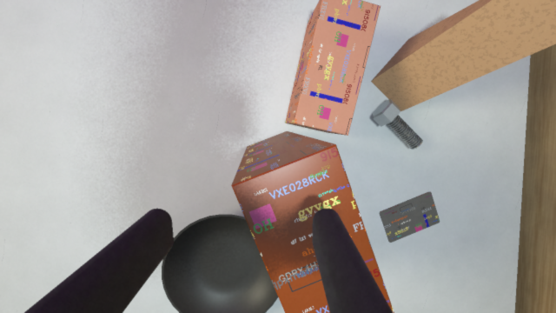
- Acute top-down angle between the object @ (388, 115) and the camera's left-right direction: 42 degrees
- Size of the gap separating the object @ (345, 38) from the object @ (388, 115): 2 inches
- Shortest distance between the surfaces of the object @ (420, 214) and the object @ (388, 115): 3 inches
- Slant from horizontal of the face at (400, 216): 0 degrees
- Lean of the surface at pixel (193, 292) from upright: 54 degrees
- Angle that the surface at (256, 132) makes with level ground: 0 degrees
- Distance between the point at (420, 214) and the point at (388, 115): 7 inches
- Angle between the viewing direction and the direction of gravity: 9 degrees
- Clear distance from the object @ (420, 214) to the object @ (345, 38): 6 inches
